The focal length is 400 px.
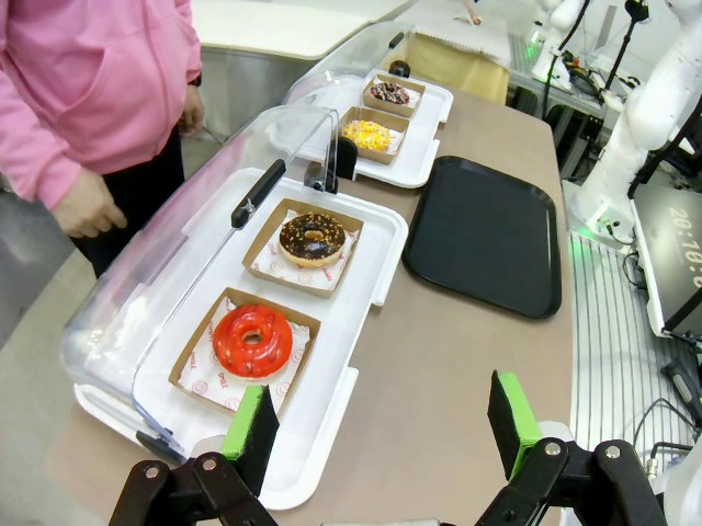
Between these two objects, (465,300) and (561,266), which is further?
(561,266)

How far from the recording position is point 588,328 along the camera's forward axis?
70.9 cm

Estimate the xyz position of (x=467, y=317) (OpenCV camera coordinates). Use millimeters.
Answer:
(164, 68, 540)

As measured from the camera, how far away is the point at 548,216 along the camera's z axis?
2.357 feet

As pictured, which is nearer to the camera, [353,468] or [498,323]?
[353,468]

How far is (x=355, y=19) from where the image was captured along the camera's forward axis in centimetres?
140.0

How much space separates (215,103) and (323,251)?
6.770 feet

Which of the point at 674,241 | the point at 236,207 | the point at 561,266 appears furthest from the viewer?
the point at 674,241

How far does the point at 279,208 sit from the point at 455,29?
165.1cm

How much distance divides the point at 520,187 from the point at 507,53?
1.22m

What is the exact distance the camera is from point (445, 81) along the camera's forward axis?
5.583 ft

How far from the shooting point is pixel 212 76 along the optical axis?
2.04 m

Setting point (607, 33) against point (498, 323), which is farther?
point (607, 33)

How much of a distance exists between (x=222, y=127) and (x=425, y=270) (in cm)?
213.9

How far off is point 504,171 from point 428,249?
326mm

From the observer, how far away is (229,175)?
1.324 feet

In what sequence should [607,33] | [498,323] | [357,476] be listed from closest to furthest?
[357,476]
[498,323]
[607,33]

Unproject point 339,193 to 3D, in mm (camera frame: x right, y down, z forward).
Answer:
(-20, -129, 670)

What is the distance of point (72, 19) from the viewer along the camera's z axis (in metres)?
0.42

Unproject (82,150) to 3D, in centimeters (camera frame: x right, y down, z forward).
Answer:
(-49.5, -21.9, 59.4)

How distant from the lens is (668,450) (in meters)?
0.54

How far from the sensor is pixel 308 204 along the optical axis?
1.946 ft

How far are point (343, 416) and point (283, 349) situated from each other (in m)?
0.10
